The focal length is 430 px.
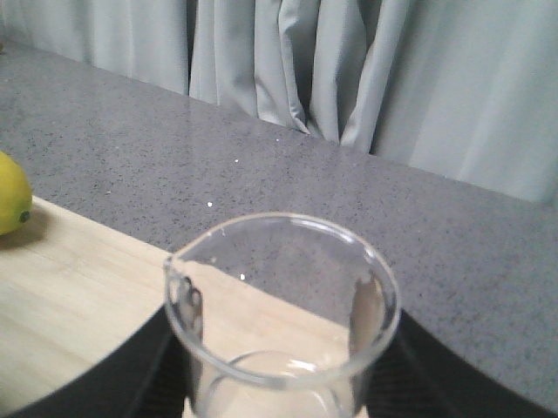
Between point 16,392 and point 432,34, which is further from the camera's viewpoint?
point 432,34

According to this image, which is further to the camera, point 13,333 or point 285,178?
point 285,178

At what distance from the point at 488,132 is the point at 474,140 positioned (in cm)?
1.9

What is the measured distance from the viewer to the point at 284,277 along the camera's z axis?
11.7 cm

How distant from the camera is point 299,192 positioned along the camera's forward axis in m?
0.445

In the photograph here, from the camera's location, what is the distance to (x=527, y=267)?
15.17 inches

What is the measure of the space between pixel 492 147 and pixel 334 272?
45.3 cm

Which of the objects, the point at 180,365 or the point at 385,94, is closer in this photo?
the point at 180,365

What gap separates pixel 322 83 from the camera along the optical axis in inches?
21.04

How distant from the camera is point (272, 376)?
74 mm

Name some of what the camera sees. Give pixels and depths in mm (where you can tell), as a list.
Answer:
- lemon (8, 197): 276 mm
- beaker (284, 306)

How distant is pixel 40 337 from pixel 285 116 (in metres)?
0.424

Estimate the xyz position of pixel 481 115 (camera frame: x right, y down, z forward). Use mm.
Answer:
(228, -96, 492)

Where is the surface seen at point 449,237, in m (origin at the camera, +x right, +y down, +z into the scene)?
(0.160, 0.036, 0.411)

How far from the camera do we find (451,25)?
48.5cm

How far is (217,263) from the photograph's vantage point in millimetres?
109

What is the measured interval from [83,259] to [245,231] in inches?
8.88

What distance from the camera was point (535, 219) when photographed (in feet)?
1.519
